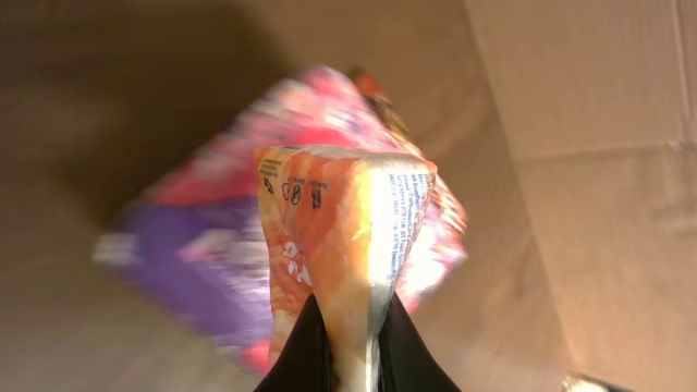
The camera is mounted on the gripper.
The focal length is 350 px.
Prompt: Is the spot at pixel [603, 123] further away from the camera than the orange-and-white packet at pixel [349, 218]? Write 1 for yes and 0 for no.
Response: 1

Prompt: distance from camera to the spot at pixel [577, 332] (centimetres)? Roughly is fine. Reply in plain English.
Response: The z-distance from the camera to the spot at pixel [577, 332] is 54 cm.

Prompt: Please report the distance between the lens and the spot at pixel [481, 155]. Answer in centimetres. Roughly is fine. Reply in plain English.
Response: The spot at pixel [481, 155] has a depth from the camera of 42 cm.

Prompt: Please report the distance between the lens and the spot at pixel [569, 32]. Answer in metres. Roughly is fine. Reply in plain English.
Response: In camera coordinates, the spot at pixel [569, 32] has a depth of 0.37 m.

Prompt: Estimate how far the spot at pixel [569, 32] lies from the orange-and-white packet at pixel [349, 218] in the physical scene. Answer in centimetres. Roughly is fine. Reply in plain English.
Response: Measured point to point, the orange-and-white packet at pixel [349, 218] and the spot at pixel [569, 32] are 42 cm apart.

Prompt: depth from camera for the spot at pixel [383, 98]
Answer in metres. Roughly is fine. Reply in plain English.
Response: From the viewpoint of this photo, the spot at pixel [383, 98] is 0.30 m away.

